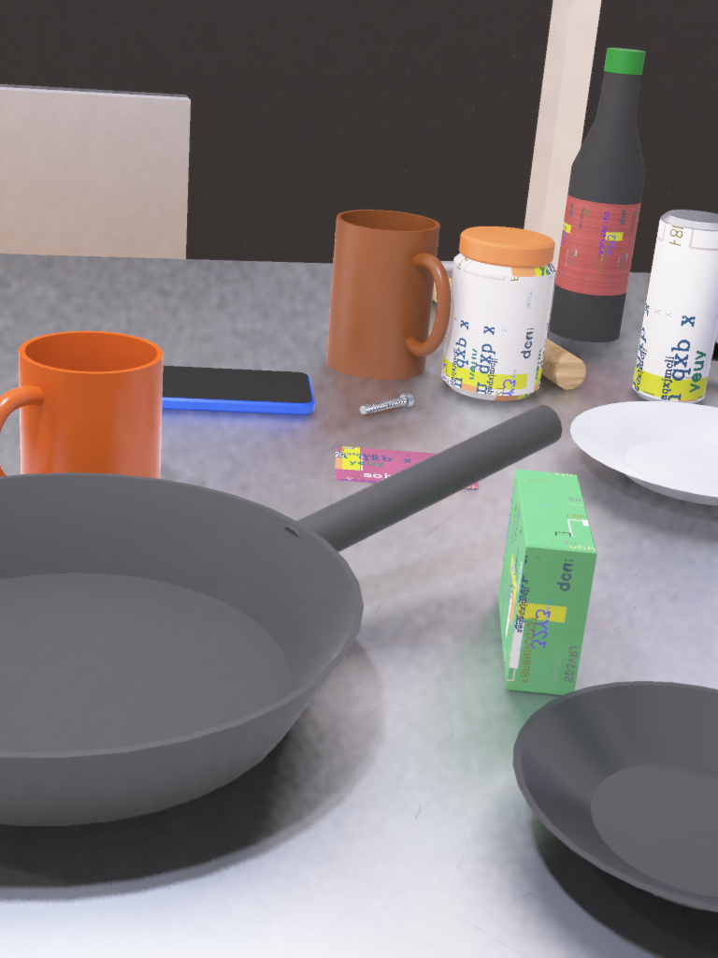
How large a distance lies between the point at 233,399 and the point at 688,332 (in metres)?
0.327

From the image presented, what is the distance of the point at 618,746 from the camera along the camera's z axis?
20.59 inches

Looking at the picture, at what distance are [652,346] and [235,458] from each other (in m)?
0.335

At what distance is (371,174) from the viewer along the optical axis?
3.763 meters

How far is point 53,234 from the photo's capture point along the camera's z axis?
2.314 metres

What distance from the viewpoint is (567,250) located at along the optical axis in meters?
1.086

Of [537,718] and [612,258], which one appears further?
[612,258]

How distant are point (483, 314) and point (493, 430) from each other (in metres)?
0.251

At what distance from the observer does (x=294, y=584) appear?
0.594 m

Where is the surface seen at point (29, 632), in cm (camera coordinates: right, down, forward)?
(-14.4, 6.7, 57.7)

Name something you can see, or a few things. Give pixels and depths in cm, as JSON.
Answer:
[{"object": "mug", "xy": [385, 295], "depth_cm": 93.7}, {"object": "can", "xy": [680, 310], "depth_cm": 92.9}]

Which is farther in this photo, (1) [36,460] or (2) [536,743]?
(1) [36,460]

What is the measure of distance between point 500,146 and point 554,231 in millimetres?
1365

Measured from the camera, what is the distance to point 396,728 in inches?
21.17

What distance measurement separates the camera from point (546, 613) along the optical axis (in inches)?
21.92

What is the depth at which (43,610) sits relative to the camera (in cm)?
59.6

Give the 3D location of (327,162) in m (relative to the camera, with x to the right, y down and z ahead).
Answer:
(-0.088, -0.894, 3.720)
